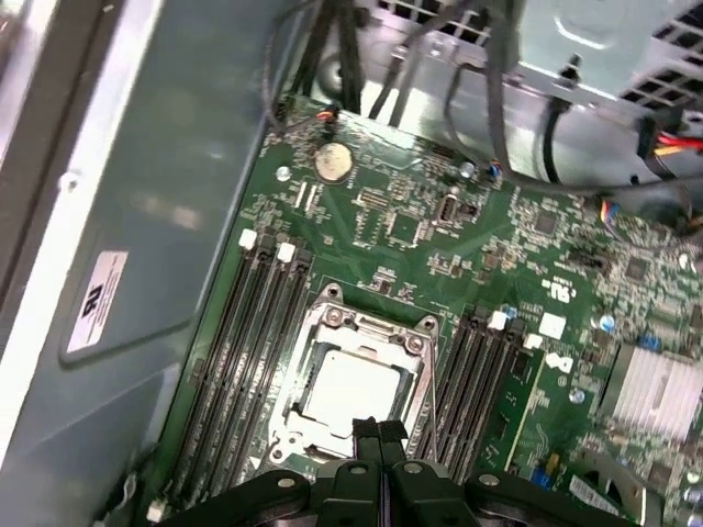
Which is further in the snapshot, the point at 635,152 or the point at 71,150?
the point at 635,152

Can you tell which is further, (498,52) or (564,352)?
(564,352)

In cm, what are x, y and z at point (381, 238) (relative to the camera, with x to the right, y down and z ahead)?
(1.6, -1.7, 23.8)

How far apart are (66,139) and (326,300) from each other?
160 millimetres

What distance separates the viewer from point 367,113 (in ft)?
0.828

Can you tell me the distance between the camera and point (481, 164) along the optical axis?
0.767ft

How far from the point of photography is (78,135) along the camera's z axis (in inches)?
3.45

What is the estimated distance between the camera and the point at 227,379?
23.4 cm

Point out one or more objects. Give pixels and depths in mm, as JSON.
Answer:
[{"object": "heatsink", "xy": [653, 390], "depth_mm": 231}, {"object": "silver cpu cover", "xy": [369, 328], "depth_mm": 231}]

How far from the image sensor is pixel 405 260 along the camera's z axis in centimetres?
23.8

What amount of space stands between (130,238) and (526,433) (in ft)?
0.730

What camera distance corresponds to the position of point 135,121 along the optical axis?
112 millimetres

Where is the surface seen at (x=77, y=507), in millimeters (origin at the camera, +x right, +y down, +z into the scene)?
(-108, 94, 169)

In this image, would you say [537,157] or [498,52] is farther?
[537,157]

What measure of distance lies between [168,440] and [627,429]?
0.254 meters

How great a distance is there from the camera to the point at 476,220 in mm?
240

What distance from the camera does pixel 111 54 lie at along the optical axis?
8.8 cm

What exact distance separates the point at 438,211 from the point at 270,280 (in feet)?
0.315
